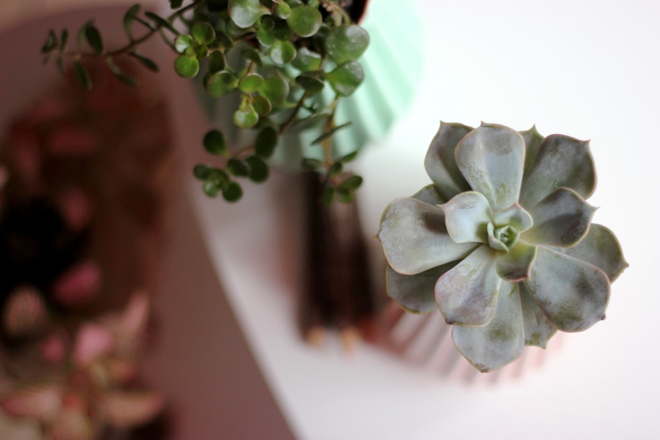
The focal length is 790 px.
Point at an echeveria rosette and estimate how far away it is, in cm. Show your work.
Pixel: (501, 241)
Endpoints: (461, 125), (536, 344)
Span in pixels = √((536 - 461)² + (344 - 125)²) = 231 px
Actual span ≈ 9.1 cm
Distance from the camera = focal length × actual span / span in pixels = 790 × 9.1 / 231 = 31.1 cm
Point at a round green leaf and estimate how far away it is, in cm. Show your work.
Pixel: (346, 43)
Endpoints: (325, 51), (368, 34)
Span in pixels = √((368 - 325)² + (51 - 34)²) = 46 px
Actual span ≈ 1.9 cm
Distance from the camera = focal length × actual span / span in pixels = 790 × 1.9 / 46 = 32.6 cm
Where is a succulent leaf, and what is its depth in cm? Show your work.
Pixel: (417, 237)
Endpoints: (382, 217), (457, 259)
Span in pixels = √((457 - 382)² + (259 - 217)²) = 86 px
Actual span ≈ 3.3 cm
Distance from the camera = focal length × actual span / span in pixels = 790 × 3.3 / 86 = 30.3 cm
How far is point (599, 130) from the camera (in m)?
0.408
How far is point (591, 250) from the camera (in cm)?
31.1
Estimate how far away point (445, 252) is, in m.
0.315
